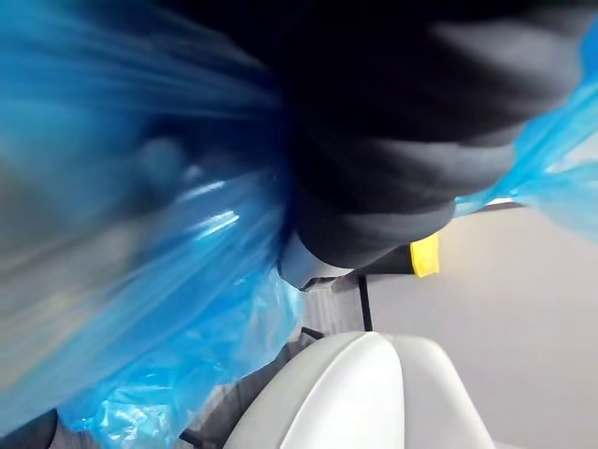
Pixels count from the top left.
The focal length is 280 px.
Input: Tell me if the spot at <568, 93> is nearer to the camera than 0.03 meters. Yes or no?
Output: no
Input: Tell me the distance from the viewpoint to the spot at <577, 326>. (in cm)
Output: ~115.4 centimeters
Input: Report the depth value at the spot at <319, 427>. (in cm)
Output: ~55.8 centimeters
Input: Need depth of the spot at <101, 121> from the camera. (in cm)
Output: ~6.5 centimeters
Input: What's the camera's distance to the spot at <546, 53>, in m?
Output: ~0.038 meters
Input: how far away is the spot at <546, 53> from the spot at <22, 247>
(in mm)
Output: ~107 millimeters
